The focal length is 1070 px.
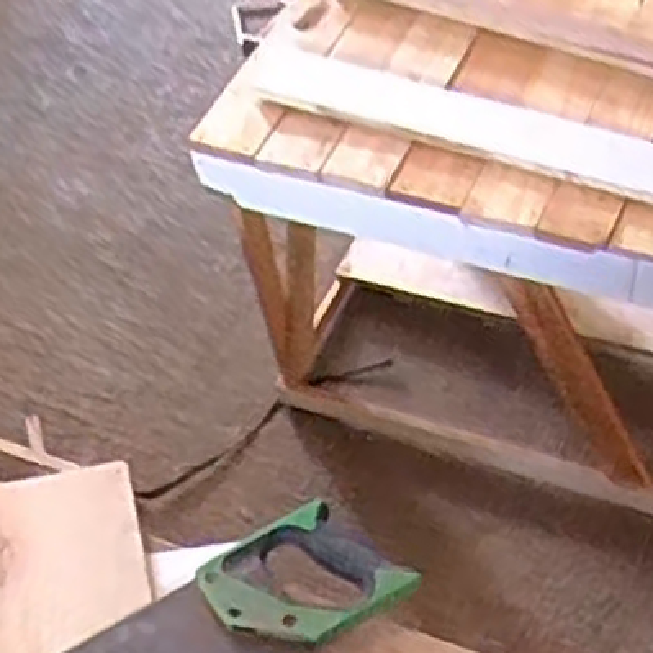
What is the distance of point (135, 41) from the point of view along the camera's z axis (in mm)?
2647

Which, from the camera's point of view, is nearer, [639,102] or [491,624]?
[639,102]

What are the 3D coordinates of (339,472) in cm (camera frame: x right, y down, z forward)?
(2.3, 25.3, 186.5)

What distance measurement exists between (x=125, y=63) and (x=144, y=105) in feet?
0.509

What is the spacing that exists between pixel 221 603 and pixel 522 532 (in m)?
0.984

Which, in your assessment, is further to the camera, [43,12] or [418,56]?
[43,12]

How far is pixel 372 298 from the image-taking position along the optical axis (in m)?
1.995

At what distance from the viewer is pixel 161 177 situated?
2.381 m

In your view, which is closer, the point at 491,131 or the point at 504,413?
the point at 491,131

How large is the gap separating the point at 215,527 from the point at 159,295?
0.534 metres

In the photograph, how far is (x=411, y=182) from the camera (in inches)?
54.42

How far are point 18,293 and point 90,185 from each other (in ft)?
0.982

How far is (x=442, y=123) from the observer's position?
55.68 inches

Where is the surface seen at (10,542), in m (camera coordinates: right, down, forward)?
(-0.251, 0.175, 0.887)

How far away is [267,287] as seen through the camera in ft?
5.972

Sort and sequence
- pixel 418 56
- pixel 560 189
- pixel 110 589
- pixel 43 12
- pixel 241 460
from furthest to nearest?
1. pixel 43 12
2. pixel 241 460
3. pixel 418 56
4. pixel 560 189
5. pixel 110 589

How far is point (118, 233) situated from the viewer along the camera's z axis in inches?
90.98

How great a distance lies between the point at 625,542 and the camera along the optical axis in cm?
168.2

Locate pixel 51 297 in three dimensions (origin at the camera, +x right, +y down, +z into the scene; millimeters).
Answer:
(-523, -47, 2211)

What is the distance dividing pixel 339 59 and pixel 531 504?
75.6cm

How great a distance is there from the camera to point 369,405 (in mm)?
1875

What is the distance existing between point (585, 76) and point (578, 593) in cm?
78.3

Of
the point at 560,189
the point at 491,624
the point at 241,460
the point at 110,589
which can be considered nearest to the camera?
the point at 110,589
